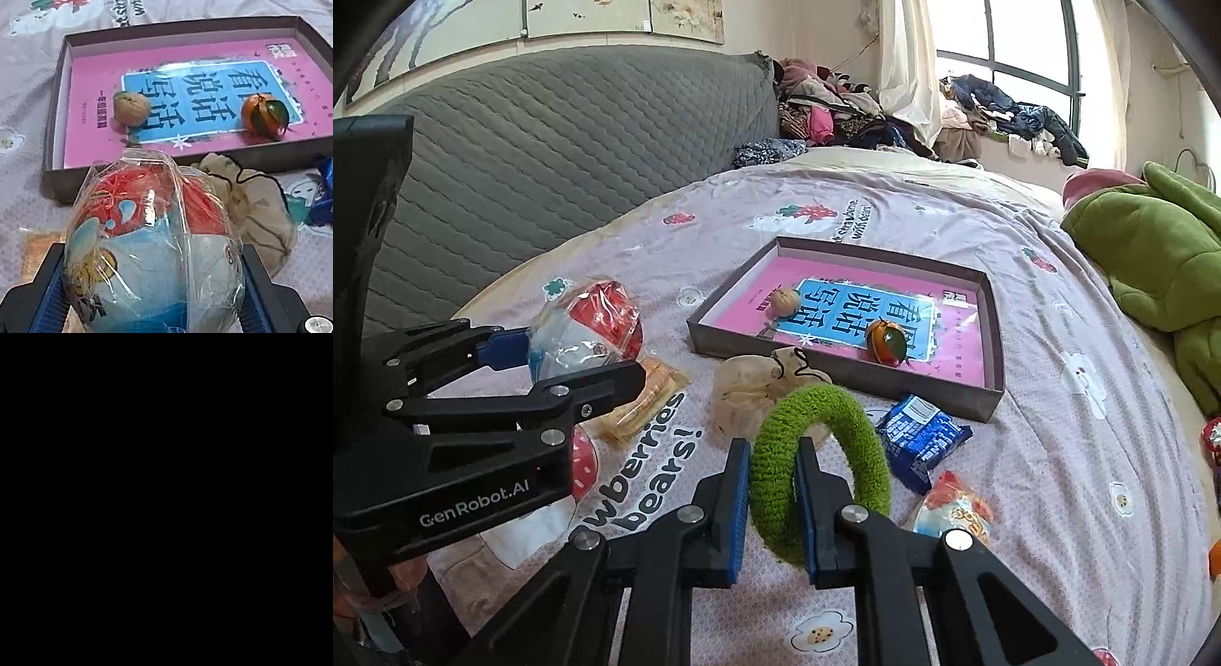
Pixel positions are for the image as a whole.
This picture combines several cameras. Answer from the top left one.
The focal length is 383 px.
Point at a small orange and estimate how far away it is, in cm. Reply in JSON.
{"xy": [265, 115], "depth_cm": 31.2}
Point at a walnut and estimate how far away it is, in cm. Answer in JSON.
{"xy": [132, 108], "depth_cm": 33.8}
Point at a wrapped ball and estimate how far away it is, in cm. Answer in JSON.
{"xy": [153, 275], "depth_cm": 8.6}
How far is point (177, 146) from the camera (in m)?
0.331
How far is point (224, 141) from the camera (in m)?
0.330
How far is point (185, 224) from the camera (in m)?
0.091
